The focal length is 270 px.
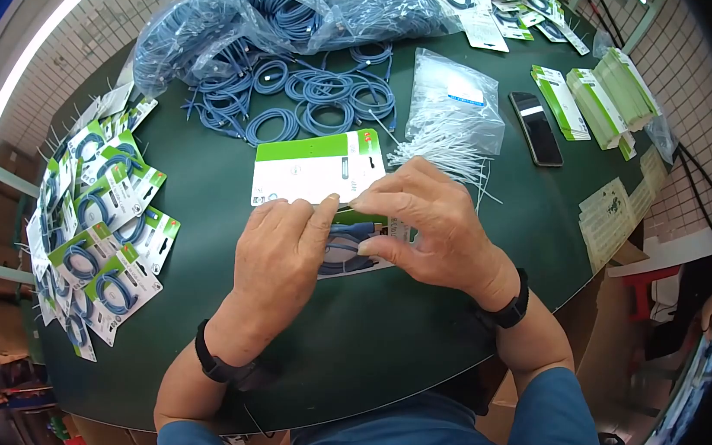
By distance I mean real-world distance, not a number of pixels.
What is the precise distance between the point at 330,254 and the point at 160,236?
30.3 centimetres

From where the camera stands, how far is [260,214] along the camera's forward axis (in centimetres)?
24.0

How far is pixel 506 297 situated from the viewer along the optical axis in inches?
9.12

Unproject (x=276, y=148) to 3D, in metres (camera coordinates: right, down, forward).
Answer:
(-0.115, -0.108, 0.367)

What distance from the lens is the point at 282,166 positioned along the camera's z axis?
361 millimetres

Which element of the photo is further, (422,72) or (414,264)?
(422,72)

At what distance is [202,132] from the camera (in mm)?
438

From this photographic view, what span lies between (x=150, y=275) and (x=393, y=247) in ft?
1.298

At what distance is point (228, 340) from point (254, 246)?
100mm

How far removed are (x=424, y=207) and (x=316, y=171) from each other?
0.200 meters

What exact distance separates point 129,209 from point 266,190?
0.264 m

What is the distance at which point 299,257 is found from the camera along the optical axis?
0.691 ft

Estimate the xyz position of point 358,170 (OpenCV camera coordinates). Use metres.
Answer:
(0.004, -0.070, 0.355)

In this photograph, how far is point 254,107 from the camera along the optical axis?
0.425 m

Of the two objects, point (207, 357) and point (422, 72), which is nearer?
point (207, 357)

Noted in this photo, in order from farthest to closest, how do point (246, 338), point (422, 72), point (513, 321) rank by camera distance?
point (422, 72)
point (513, 321)
point (246, 338)

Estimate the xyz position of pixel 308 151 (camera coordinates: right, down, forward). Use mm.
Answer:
(-67, -102, 366)

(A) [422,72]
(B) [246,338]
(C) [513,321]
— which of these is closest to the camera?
(B) [246,338]

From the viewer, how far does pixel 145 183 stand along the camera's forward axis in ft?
1.211

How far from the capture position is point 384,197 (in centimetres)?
20.8

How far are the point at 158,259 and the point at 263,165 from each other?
0.241 m

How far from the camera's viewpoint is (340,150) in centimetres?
36.5

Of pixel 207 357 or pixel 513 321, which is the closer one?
pixel 207 357
